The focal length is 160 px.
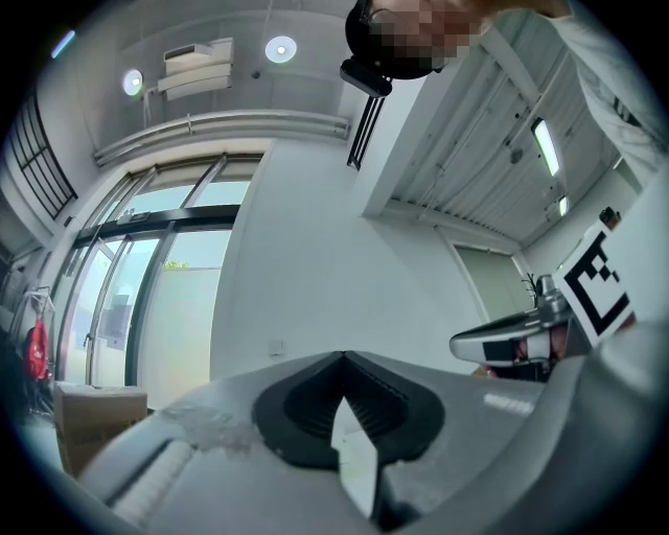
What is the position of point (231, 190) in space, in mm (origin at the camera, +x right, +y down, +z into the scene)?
(-1492, -1131, 1798)

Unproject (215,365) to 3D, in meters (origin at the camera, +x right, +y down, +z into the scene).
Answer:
(-0.644, 0.489, 0.627)

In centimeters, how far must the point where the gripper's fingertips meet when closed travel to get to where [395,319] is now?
105.7

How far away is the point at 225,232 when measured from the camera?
4.740ft

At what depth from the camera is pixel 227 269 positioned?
0.91 meters

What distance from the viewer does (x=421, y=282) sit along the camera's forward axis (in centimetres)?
128.8

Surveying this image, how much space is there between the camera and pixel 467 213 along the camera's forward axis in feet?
6.47

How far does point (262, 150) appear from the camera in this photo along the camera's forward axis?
2.37m

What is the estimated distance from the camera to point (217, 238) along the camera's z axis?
1388 mm

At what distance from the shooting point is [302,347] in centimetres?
82.4

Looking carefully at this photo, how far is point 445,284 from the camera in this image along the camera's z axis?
1.36 m

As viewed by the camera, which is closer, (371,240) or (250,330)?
(250,330)

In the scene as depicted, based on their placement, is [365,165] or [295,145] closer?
[365,165]

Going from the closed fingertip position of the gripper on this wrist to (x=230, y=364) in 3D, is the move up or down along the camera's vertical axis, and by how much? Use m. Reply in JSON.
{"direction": "down", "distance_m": 0.439}

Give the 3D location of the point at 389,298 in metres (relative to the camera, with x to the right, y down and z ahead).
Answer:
(0.371, 0.196, 1.126)

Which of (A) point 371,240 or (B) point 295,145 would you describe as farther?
(B) point 295,145

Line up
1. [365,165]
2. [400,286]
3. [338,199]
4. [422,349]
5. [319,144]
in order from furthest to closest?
1. [319,144]
2. [338,199]
3. [365,165]
4. [400,286]
5. [422,349]

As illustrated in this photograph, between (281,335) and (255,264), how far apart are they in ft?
1.67

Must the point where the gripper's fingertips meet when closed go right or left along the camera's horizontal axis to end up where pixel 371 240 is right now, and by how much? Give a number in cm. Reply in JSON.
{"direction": "right", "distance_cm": 28.5}

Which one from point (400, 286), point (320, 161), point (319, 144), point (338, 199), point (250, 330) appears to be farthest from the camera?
point (319, 144)

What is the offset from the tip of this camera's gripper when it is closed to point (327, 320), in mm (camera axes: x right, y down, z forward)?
(-77, 244, 828)

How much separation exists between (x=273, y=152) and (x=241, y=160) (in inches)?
38.80

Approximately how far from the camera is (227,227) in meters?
1.45

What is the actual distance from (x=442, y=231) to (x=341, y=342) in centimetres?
190.0

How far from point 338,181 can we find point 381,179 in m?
0.80

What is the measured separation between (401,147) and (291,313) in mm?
1419

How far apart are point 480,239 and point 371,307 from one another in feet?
8.77
